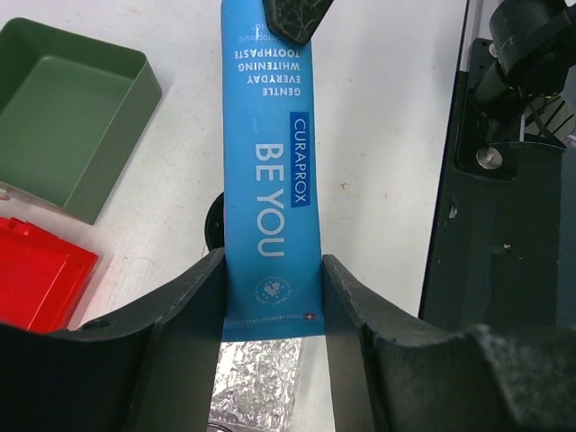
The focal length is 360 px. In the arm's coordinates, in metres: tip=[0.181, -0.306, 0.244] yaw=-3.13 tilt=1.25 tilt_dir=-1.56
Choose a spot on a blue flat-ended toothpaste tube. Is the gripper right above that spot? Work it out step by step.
Blue flat-ended toothpaste tube: pixel (271, 200)
Where the gripper would land: (274, 260)
Error right in the image ~ 0.000 m
Error up in the image ~ 0.014 m
Image right, in the arm's axes = (cos(yaw), sin(yaw)) = (cos(-3.13), sin(-3.13)) = (-1.000, -0.012)
Image up, in the arm's axes = (-sin(yaw), cos(yaw)) = (0.012, -1.000)
Move = error right * image right + error up * image up = 0.000 * (-1.000, -0.012) + 0.014 * (0.012, -1.000) = (0.000, -0.014) m
Goal = tip + move = (0.181, -0.306) + (0.000, -0.014) = (0.181, -0.320) m
Length of the move = sqrt(0.000**2 + (-0.014)**2) = 0.014 m
Lined up (within 0.02 m)? 0.014 < 0.02, so yes
